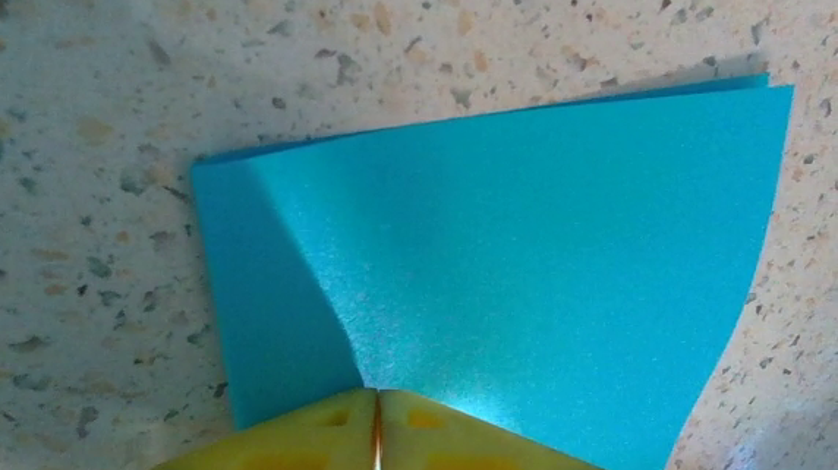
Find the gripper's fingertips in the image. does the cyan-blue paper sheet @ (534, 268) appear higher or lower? Higher.
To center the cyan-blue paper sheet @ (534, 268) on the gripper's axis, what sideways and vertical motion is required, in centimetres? Right by 2.5cm, then up by 2.2cm.
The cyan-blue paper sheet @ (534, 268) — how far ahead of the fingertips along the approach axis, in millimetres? ~11mm.
